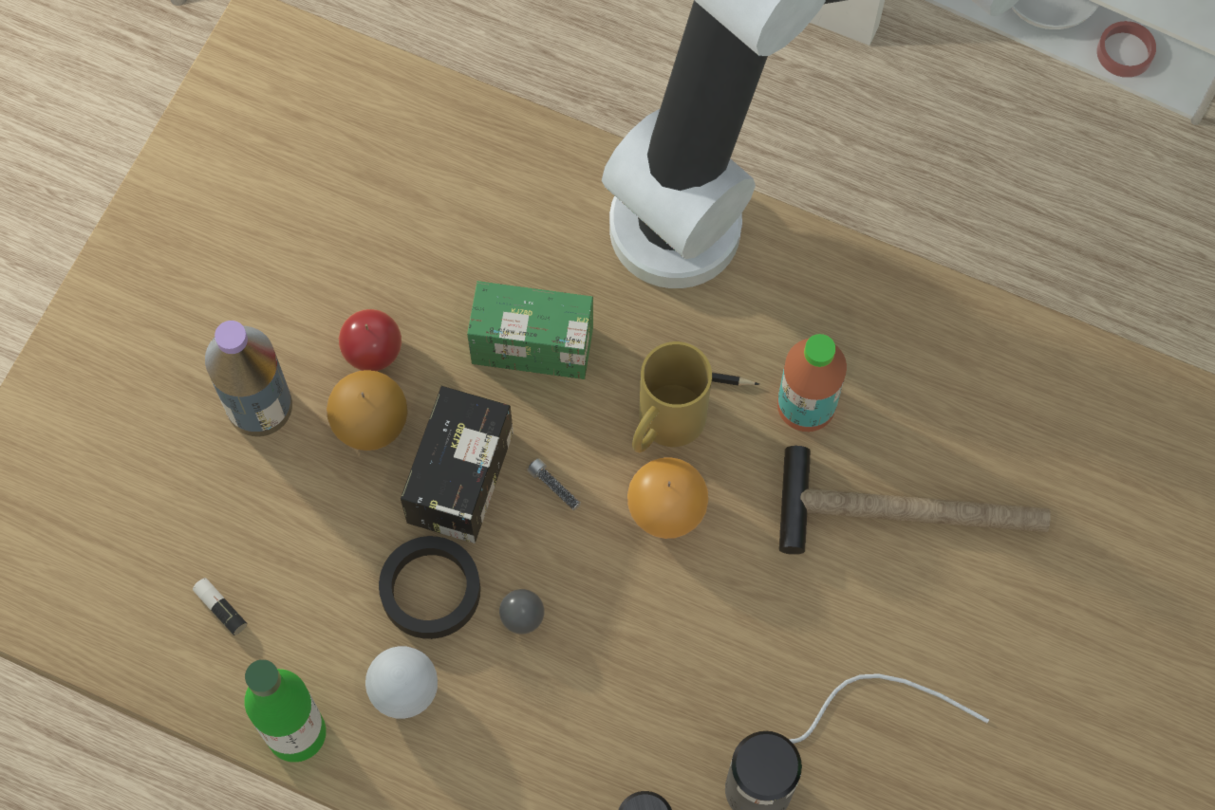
The z-distance from the camera to the ball located at (401, 682) is 2.07 m.
The distance of the ball located at (401, 682) from point (541, 356) is about 0.38 m.
Point (1011, 684) has a depth from the camera of 2.15 m.
The estimated depth of the battery located at (219, 606) from the camera is 2.15 m.
The 3D distance between the bottle located at (812, 383) and the battery located at (219, 606) comes to 0.64 m.
